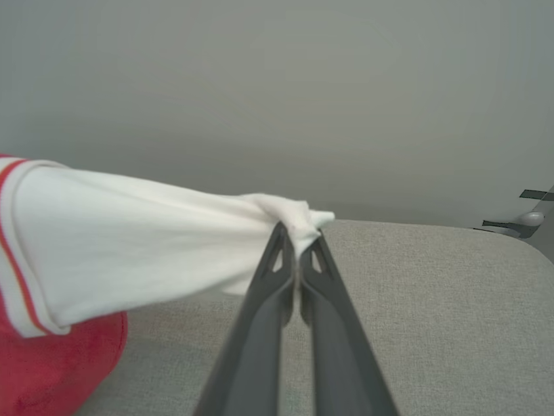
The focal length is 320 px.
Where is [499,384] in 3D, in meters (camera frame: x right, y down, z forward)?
(0.199, 0.158, 0.280)

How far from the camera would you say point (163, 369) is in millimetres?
286

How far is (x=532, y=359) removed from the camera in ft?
0.963

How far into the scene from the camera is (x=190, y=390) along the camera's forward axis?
0.276 metres

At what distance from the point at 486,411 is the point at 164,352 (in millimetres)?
285

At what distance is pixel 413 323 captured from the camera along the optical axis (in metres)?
0.313

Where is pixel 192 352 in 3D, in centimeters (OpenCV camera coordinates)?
(-7.6, 13.1, 29.5)

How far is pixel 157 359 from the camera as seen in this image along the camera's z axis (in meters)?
0.292

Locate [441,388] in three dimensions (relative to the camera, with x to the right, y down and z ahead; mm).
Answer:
(144, 158, 277)

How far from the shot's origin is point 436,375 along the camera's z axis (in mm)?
283

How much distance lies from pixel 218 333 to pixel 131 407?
89 millimetres

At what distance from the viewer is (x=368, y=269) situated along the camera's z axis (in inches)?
13.83

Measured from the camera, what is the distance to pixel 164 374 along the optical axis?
28.4 cm

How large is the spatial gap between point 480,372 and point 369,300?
0.114 metres

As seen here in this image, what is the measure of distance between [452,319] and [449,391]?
0.221 feet

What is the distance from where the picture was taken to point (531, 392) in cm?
27.6
